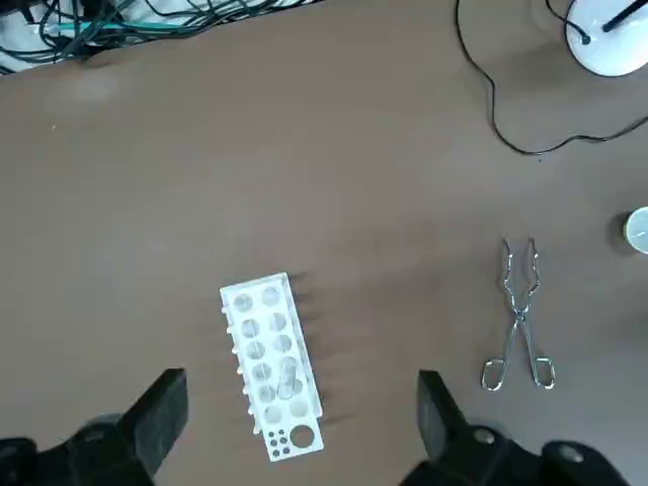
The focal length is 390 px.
**Taking depth into account, what's the distance between the surface at <137, 49> and the surface at <124, 96> (m)?**
~0.071 m

**Could you estimate how far the surface at <183, 150> is from the camera (m)?**
~0.567 m

**What is the depth value of the surface at <562, 294> (m)?**
~0.587 m

**Tell me the distance from the camera to the surface at <523, 21>. Answer in m.**
~0.570 m

